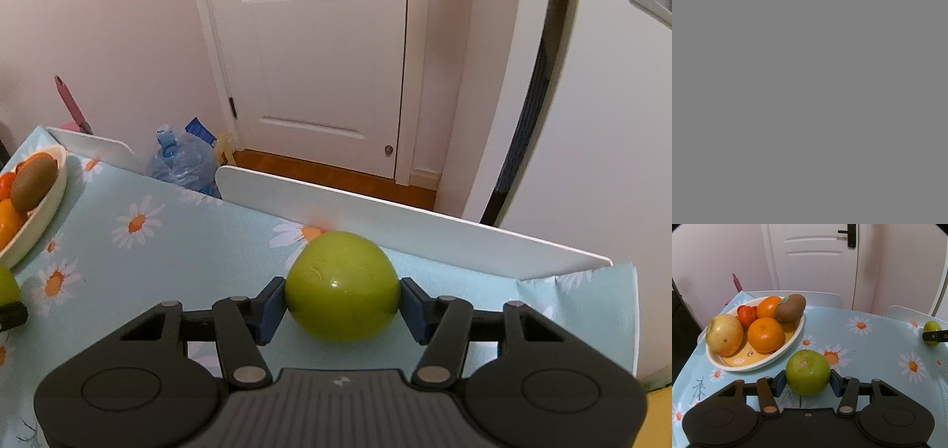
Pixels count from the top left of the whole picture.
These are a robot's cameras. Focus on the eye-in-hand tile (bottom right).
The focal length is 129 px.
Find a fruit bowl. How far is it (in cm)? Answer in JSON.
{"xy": [755, 364], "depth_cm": 15.6}
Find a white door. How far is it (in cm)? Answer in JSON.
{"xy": [815, 263], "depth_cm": 97.2}
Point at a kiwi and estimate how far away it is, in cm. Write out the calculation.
Pixel: (791, 308)
Opposite edges: (777, 303), (803, 313)
Apparent size = √((803 - 777)² + (313 - 303)²) = 28 px
Physical size ≈ 4.3 cm
Distance from the camera = focal length · physical size / apparent size = 129 · 4.3 / 28 = 19.8 cm
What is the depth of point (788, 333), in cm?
23.4
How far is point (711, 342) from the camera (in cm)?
16.3
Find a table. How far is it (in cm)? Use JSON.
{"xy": [870, 344], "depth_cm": 21.0}
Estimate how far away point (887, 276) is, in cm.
65.7
